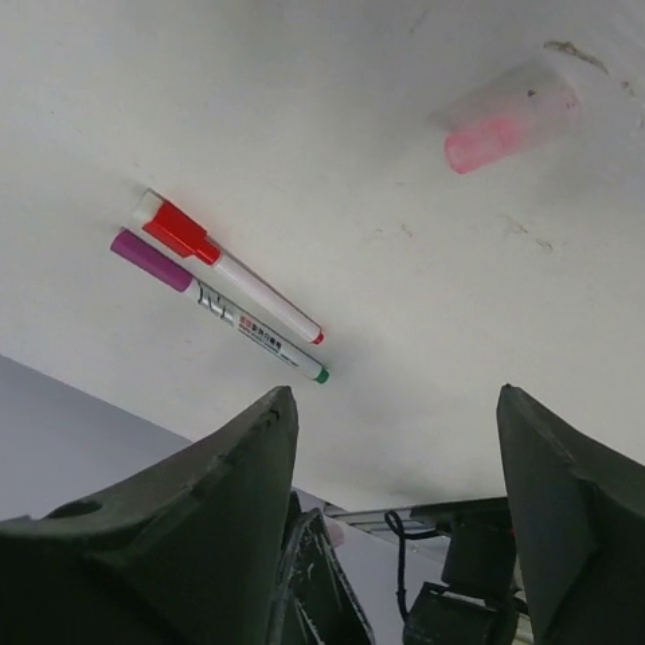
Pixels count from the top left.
Moving straight along its axis, the tool tip reaches the level of the red cap @ <172, 227> after 11.4cm.
Moving straight along its axis, the tool tip reaches the level of the purple cap @ <133, 249> after 13.0cm.
The red cap @ <172, 227> is positioned to the gripper's left.
